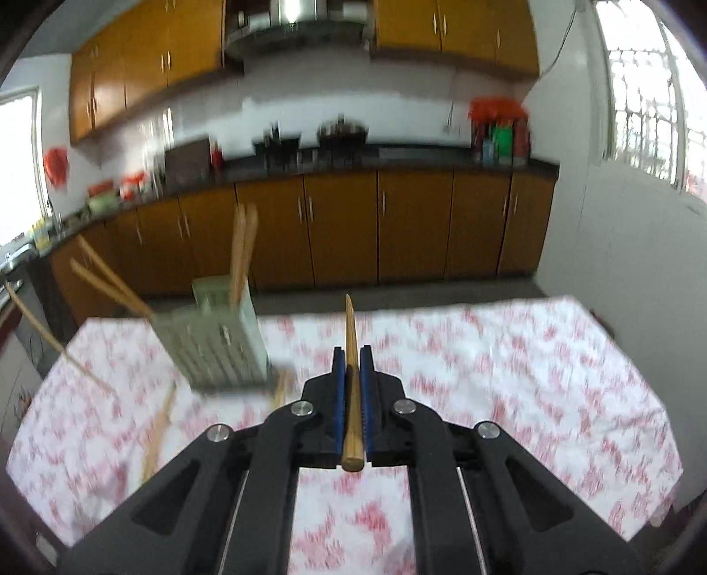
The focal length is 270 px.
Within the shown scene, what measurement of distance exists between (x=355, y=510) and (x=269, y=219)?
141.5 centimetres

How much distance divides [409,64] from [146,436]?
2209 millimetres

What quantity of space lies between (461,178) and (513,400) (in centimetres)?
131.2

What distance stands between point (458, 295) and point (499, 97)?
5.213ft

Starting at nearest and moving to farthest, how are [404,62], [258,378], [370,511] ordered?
1. [370,511]
2. [258,378]
3. [404,62]

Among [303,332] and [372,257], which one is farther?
[372,257]

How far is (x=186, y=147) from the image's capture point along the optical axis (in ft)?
5.148

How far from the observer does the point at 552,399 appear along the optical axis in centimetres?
28.8

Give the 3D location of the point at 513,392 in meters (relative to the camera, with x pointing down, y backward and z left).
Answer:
(0.146, -0.315, -0.229)

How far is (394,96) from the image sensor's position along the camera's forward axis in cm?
152.1

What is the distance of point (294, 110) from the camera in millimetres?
1555

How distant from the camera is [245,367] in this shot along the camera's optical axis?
0.319 metres

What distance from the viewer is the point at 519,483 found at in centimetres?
4.4

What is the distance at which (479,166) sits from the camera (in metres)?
1.273

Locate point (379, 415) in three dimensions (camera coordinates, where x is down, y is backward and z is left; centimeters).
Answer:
(3.7, -7.3, -0.8)

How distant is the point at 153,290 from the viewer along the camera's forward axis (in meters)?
1.607

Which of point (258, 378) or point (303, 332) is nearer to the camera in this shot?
point (258, 378)
